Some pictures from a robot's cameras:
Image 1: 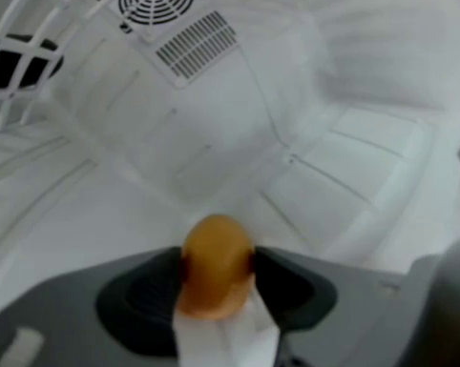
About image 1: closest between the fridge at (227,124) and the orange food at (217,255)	The orange food.
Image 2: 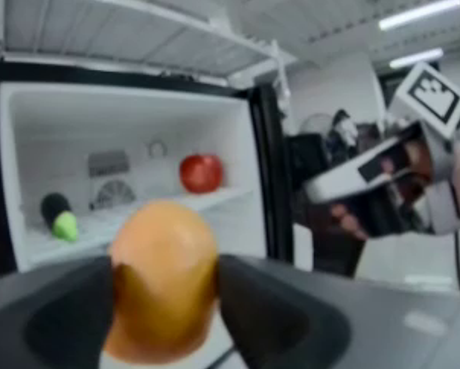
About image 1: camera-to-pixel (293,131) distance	19.1 centimeters.
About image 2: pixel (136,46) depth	111.7 centimeters.
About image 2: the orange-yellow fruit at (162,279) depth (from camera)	9.5 centimeters.
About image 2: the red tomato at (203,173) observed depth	37.8 centimeters.
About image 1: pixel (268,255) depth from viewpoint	8.2 centimeters.
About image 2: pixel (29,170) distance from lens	27.7 centimeters.
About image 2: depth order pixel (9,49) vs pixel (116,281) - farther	Pixel (9,49).
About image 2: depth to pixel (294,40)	332.2 centimeters.
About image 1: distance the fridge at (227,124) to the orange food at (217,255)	13.6 centimeters.
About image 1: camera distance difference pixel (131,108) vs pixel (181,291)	2.6 centimeters.
